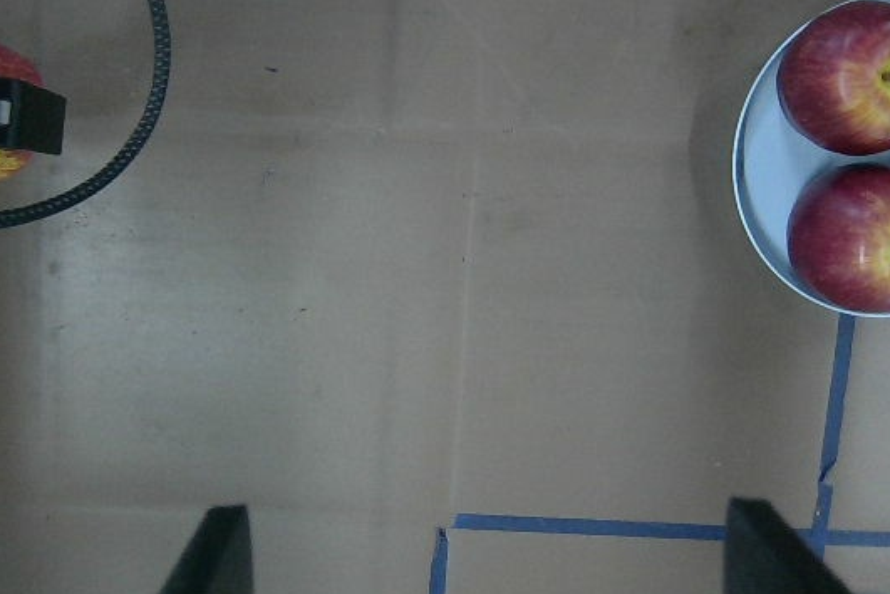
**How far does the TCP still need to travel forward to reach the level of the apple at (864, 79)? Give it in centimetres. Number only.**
23.6

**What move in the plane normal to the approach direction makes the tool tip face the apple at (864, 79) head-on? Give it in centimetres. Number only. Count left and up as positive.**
[-20.2, 11.1]

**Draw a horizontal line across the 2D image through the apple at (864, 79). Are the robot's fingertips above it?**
no

